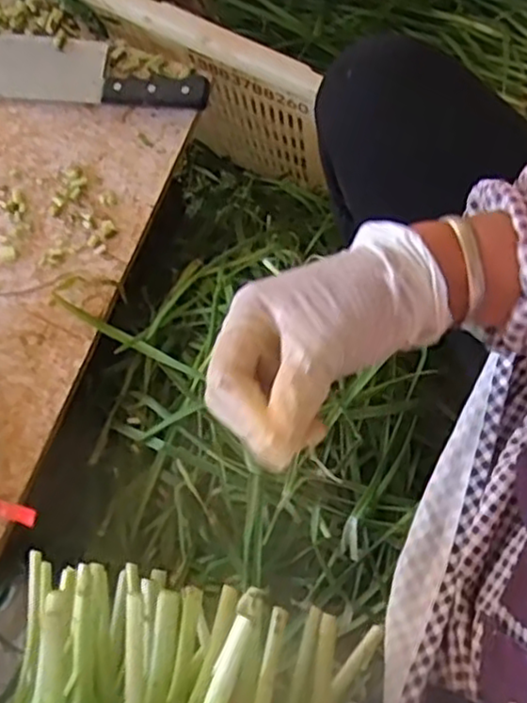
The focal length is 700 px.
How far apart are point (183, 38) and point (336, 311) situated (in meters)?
0.426

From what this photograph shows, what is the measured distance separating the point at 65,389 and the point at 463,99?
405mm

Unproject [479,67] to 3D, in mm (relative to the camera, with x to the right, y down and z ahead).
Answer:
(275, -362, 842)

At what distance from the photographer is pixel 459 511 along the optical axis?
1.552 feet

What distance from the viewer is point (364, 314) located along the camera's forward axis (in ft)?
1.091

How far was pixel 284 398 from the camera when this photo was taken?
12.17 inches

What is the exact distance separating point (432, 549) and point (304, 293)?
235mm

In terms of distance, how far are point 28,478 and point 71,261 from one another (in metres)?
0.188

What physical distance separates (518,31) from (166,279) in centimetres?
54.4

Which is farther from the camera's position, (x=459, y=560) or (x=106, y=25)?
(x=106, y=25)

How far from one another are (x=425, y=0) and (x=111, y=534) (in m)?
0.739

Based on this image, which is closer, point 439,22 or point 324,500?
point 324,500

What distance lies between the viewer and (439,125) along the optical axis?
50.2 centimetres

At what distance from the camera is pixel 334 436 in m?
0.597

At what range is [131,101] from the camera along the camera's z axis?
25.68 inches

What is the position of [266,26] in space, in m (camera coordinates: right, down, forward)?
(0.007, -0.431, 0.914)

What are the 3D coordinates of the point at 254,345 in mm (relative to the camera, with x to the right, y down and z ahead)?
(-3, -3, 334)

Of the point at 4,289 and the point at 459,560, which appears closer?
the point at 459,560

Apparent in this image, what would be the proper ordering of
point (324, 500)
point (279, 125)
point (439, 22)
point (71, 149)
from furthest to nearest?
1. point (439, 22)
2. point (279, 125)
3. point (71, 149)
4. point (324, 500)

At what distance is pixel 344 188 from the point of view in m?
0.546

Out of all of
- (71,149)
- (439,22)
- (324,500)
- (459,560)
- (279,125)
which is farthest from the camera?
(439,22)

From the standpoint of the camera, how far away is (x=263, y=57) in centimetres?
62.0

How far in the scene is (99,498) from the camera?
69.9 cm
